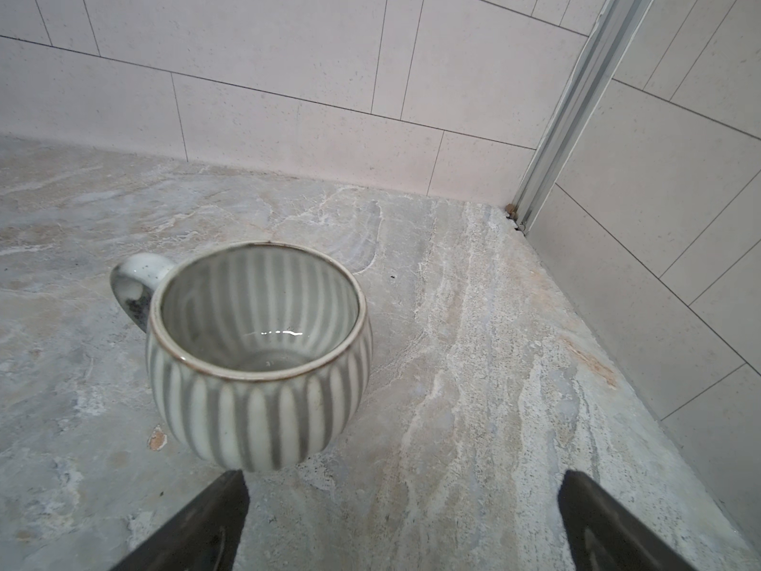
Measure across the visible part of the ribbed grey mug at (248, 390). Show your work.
Real span ~ 10.1 cm
Edges: (234, 244), (257, 470)
Apparent span = sqrt((257 - 234)**2 + (470 - 244)**2) = 227 px
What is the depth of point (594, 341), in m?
0.299
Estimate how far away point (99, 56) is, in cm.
31.9
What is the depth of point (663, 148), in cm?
31.5
